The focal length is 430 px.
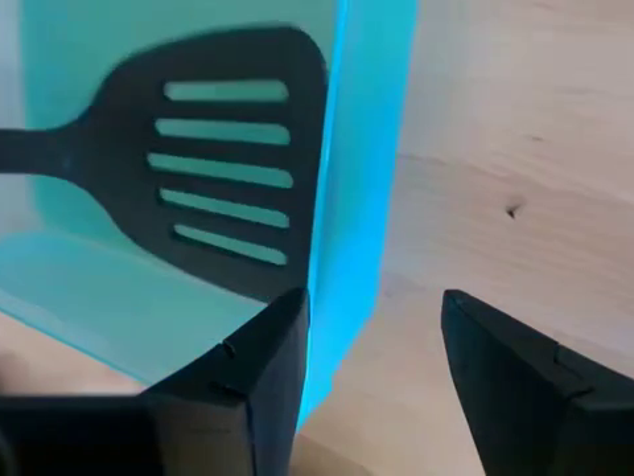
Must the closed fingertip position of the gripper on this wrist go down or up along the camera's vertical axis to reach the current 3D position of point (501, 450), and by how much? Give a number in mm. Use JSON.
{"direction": "down", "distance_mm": 21}

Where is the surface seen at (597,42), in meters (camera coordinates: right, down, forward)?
(0.083, -0.058, 0.121)

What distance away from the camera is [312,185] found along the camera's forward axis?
0.173m

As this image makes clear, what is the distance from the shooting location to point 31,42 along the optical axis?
0.244m

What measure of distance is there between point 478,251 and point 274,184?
0.087 m

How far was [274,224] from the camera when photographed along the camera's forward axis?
18.6 cm

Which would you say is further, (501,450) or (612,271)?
(612,271)

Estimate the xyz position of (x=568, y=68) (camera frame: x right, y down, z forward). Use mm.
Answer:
(77, -52, 126)

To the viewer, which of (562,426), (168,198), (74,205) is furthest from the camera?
(74,205)

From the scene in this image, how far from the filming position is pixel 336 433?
19.6 cm

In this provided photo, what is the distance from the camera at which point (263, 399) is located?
6.4cm

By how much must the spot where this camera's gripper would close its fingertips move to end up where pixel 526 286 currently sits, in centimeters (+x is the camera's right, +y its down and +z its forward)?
(5.6, -0.1, 3.6)

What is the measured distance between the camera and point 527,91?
0.133 m

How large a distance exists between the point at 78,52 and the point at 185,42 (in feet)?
0.247

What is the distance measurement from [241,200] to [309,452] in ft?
0.409

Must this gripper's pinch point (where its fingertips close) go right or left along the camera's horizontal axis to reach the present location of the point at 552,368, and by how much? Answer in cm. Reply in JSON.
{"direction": "right", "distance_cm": 2.0}

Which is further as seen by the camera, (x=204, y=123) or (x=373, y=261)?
(x=204, y=123)

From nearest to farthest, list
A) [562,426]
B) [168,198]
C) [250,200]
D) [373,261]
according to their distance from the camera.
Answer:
1. [562,426]
2. [373,261]
3. [250,200]
4. [168,198]

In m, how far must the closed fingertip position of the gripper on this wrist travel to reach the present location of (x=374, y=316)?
0.069

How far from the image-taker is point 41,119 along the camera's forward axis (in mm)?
252

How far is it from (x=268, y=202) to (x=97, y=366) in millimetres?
177

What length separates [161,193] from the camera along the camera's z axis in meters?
0.215

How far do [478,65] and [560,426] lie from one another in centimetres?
11.7

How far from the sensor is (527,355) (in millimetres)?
70

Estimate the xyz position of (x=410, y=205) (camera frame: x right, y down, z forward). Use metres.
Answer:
(0.035, -0.012, 0.159)

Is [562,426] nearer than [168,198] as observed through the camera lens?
Yes

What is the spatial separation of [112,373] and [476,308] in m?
0.250
